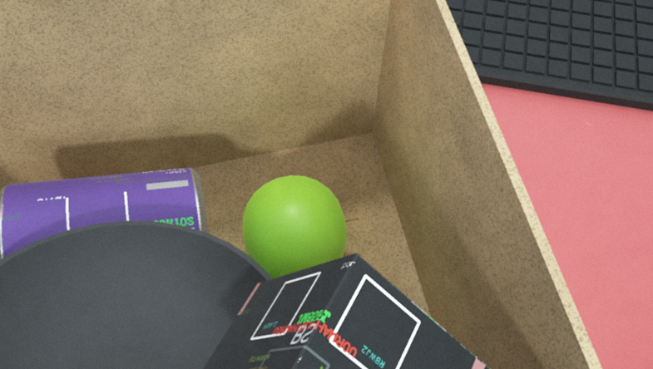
Question: Please tell me the depth of the spot at pixel (51, 176) as seen from the camera.
Answer: 50.9 cm

Question: Camera-wise, the spot at pixel (426, 230) or the spot at pixel (150, 322), which is closer?
Answer: the spot at pixel (150, 322)

Question: Between the spot at pixel (121, 277) and the spot at pixel (225, 128), which is further from where the shot was taken?
Answer: the spot at pixel (225, 128)

Question: Give the depth of the spot at pixel (249, 158) relative to the camera.
Answer: 55.0 cm

